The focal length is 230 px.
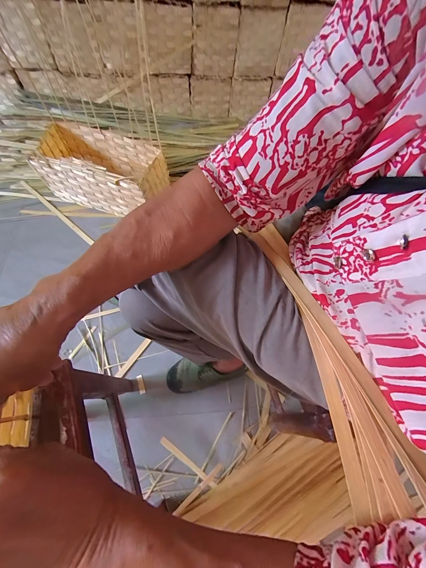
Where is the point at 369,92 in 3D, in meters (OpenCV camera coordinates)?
(0.107, -0.132, 0.162)

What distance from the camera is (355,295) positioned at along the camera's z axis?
0.737 feet

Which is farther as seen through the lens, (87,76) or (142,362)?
(87,76)

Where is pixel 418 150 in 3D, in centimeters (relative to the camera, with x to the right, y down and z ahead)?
(14.1, -9.2, 16.2)

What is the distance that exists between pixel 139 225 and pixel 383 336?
0.816ft

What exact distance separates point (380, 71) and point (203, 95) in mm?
1204

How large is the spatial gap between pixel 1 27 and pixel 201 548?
164.0cm

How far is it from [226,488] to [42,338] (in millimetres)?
601

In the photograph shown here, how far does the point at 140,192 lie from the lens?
77.5cm

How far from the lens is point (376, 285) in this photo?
0.669ft

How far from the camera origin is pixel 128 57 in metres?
0.971

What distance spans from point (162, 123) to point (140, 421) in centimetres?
120.8

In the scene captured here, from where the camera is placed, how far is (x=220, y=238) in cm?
27.2

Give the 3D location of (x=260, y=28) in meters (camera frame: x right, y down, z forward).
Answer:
(0.189, -1.013, 0.933)

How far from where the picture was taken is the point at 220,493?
21.87 inches

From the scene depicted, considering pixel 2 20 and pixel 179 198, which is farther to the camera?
pixel 2 20

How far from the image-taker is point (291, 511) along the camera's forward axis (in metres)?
0.542

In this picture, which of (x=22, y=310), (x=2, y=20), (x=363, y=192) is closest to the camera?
(x=22, y=310)

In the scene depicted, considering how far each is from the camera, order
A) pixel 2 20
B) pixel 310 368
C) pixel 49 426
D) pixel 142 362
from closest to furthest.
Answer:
pixel 310 368 → pixel 49 426 → pixel 142 362 → pixel 2 20

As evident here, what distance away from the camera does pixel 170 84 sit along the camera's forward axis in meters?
1.051

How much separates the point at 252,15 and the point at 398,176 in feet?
3.866

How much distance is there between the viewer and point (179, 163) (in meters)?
1.035
